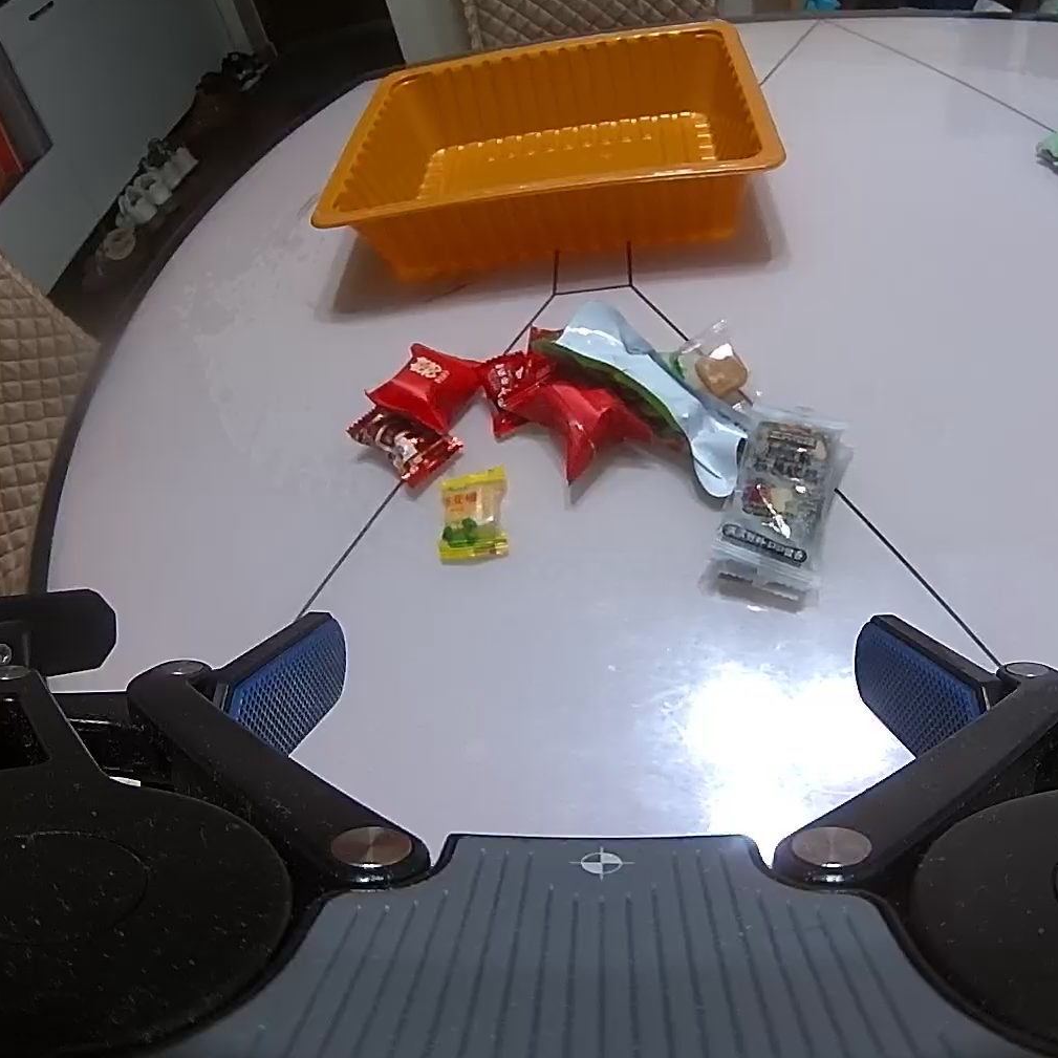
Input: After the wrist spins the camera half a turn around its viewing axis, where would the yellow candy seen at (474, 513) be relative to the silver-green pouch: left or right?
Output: Right
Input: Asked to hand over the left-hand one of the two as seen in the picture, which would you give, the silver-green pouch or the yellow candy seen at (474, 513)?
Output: The yellow candy
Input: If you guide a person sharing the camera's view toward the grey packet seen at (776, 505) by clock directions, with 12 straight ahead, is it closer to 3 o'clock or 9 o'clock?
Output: 3 o'clock
